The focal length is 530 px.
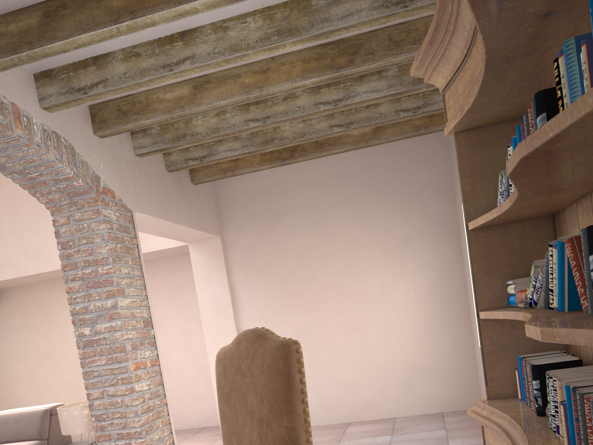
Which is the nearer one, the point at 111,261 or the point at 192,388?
the point at 111,261

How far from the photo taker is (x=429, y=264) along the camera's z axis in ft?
18.2

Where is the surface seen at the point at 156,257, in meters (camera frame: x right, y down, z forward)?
(-1.74, 0.43, 6.77)

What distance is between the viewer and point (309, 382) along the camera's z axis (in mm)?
5665

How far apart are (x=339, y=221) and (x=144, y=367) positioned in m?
2.76

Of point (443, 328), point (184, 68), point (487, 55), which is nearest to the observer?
point (487, 55)

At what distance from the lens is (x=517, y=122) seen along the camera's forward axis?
5.71ft

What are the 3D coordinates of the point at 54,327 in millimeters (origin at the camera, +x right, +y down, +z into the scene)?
(-3309, 1408, 7225)

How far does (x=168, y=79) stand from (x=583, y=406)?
2.99 metres

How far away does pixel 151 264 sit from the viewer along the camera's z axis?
7.01m

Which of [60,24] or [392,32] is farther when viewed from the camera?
[392,32]

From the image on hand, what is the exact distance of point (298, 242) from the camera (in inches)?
232

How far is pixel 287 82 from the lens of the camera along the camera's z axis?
373 centimetres

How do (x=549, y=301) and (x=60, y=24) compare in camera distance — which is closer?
(x=549, y=301)

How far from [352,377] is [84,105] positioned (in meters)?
3.53

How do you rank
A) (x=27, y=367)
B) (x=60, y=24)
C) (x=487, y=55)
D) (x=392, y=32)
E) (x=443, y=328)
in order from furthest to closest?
(x=27, y=367) > (x=443, y=328) > (x=392, y=32) > (x=60, y=24) > (x=487, y=55)

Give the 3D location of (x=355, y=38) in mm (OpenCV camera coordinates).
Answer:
(368, -1087, 3666)

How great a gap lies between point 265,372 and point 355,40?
255 cm

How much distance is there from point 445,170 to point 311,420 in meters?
3.00

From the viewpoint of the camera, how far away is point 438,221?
18.4 ft

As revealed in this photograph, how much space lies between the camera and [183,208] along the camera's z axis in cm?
523

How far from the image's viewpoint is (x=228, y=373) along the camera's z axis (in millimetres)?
1888

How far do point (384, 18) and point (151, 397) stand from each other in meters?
2.85
